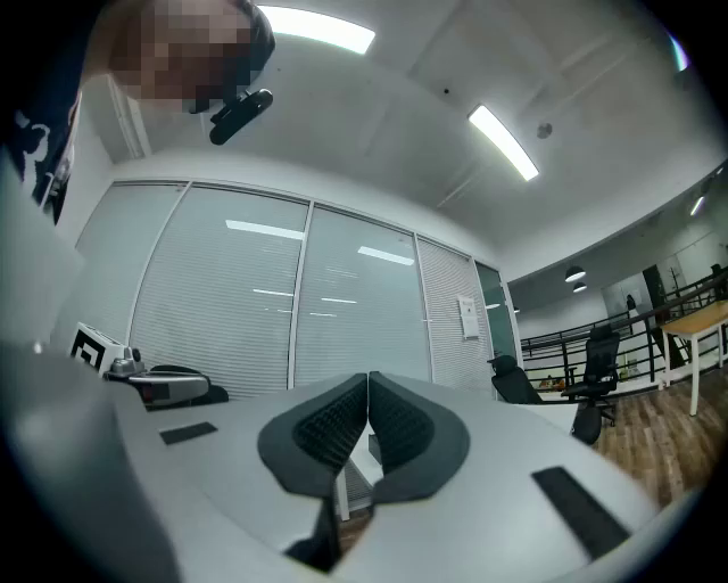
distant one of the surface at x=411, y=157, the surface at x=253, y=224	The surface at x=411, y=157
camera-nearest of the surface at x=358, y=162 and the surface at x=208, y=274	The surface at x=208, y=274
the surface at x=449, y=319 depth from viewpoint	1.62 m
